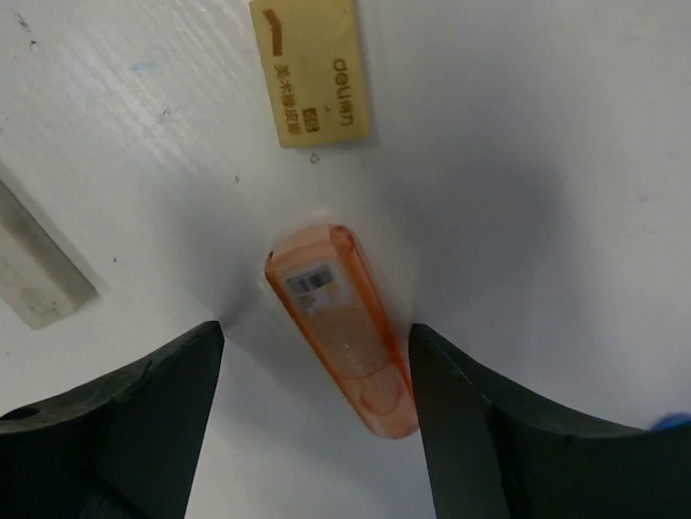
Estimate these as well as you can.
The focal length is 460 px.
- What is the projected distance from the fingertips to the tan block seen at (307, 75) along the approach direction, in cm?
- 1.8 cm
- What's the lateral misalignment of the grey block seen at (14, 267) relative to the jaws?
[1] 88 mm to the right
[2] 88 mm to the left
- [2]
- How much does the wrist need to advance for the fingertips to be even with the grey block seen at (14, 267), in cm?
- 0.5 cm
